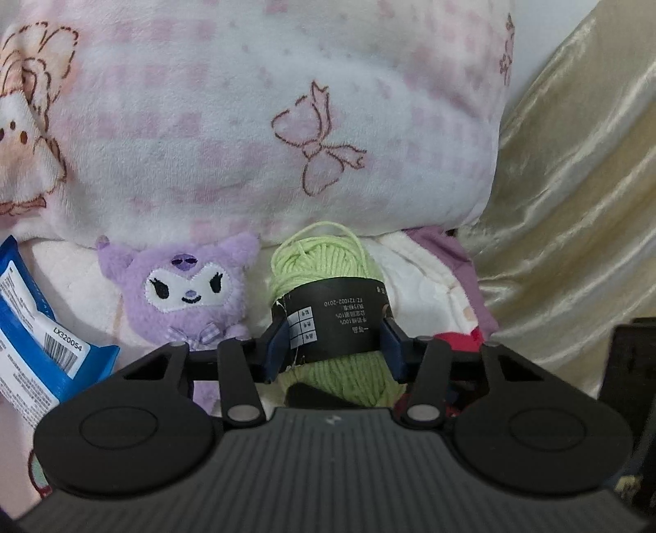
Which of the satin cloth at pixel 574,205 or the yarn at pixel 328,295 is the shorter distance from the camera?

yarn

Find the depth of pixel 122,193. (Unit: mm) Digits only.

155

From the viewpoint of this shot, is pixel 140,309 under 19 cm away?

Yes.

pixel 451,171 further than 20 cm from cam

Yes.

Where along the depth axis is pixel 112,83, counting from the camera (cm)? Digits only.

12.1

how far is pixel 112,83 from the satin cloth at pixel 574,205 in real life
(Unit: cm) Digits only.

71.5

